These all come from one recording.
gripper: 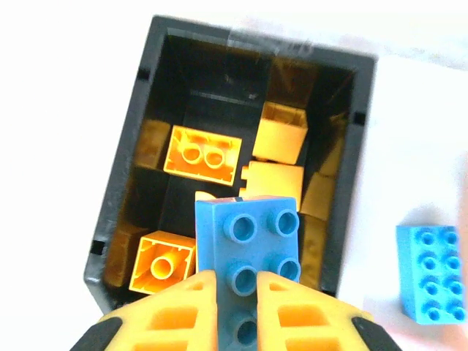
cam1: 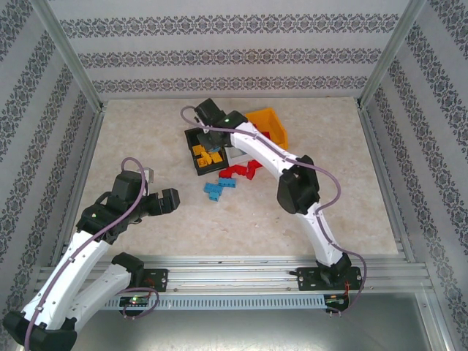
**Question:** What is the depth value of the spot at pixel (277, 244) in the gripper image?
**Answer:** 9.9 cm, roughly.

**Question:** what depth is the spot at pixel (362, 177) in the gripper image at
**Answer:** 21.6 cm, roughly.

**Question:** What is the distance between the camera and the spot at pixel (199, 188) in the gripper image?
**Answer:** Looks like 21.6 cm.

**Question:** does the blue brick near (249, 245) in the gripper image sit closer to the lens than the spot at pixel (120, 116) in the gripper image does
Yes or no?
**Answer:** yes

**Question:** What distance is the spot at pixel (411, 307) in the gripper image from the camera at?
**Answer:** Looks like 19.1 cm.

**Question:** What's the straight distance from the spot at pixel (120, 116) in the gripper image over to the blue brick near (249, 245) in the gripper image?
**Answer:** It's about 17.6 cm.

